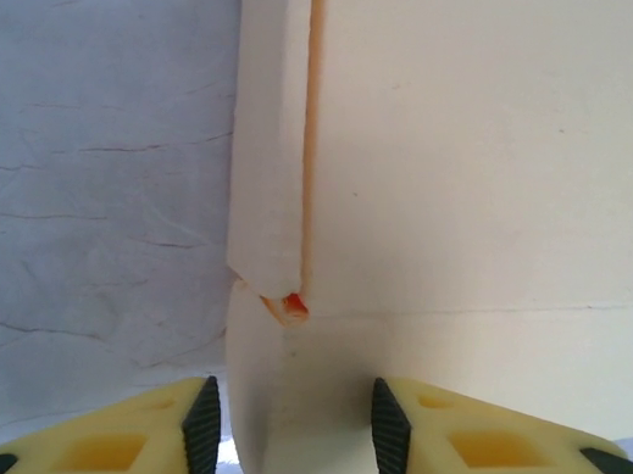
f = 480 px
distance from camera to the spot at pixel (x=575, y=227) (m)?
0.117 metres
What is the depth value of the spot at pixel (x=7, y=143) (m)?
0.096 metres
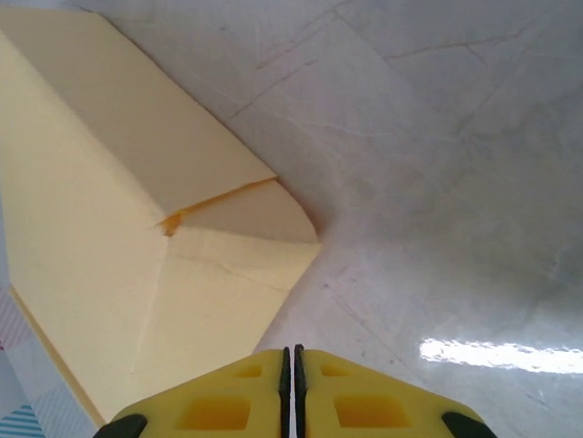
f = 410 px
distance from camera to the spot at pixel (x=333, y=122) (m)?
0.107 metres
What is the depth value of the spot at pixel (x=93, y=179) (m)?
0.111 metres
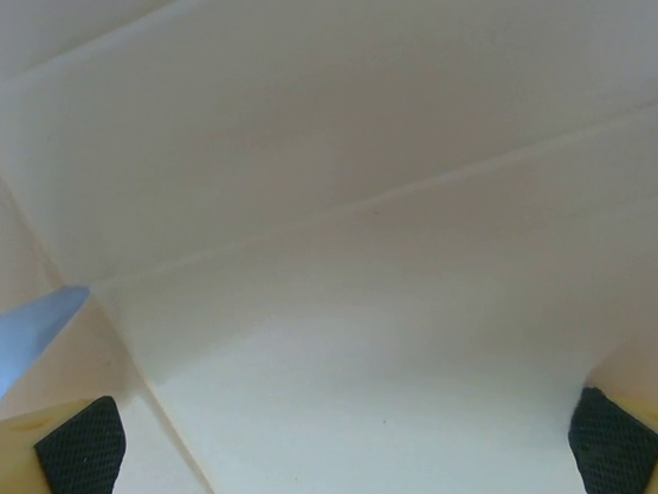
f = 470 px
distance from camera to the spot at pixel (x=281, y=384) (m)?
0.102 metres
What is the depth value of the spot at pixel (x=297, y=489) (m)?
0.114 metres
